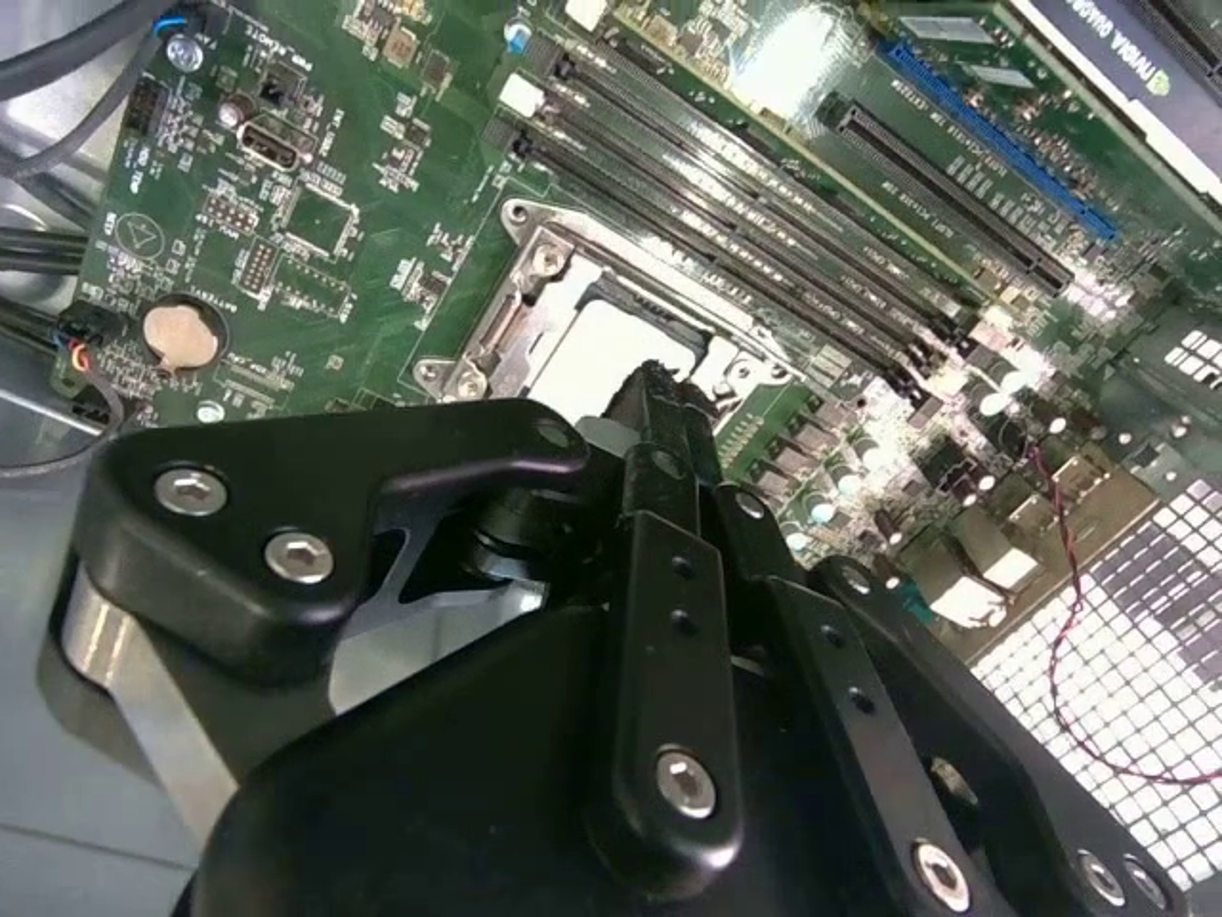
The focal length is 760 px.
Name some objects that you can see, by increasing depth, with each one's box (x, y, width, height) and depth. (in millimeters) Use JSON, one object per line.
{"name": "black cable", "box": [0, 32, 162, 148], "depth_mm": 148}
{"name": "black cable", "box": [17, 174, 77, 55], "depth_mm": 209}
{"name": "black cable", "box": [0, 225, 88, 33], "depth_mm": 213}
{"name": "black cable", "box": [0, 250, 82, 25], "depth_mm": 213}
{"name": "black cable", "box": [0, 369, 126, 112], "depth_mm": 215}
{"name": "green motherboard", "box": [78, 0, 1144, 560], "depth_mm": 216}

